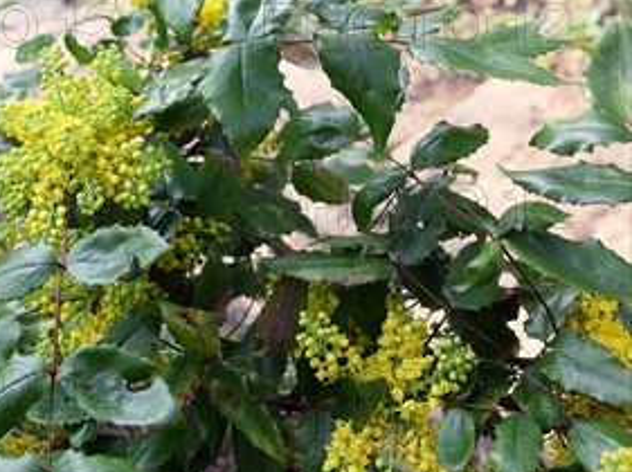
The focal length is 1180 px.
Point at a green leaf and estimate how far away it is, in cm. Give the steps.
Pixel: (493, 55)
Endpoints: (412, 50), (558, 48)
Span in the image = sqrt((558 - 412)^2 + (50 - 48)^2) = 146 px
Real span ≈ 5.8 cm
Depth = focal length * real span / span in the image = 1180 * 5.8 / 146 = 46.9 cm
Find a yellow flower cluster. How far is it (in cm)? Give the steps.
Pixel: (73, 147)
Endpoints: (21, 237), (122, 59)
Span in the image = sqrt((122 - 21)^2 + (237 - 59)^2) = 205 px
Real span ≈ 8.7 cm
Depth = focal length * real span / span in the image = 1180 * 8.7 / 205 = 50.1 cm
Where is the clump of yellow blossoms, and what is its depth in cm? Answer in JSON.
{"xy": [399, 407], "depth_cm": 46.7}
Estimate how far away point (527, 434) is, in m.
0.43
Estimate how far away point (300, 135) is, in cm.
49.8
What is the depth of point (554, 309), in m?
0.48
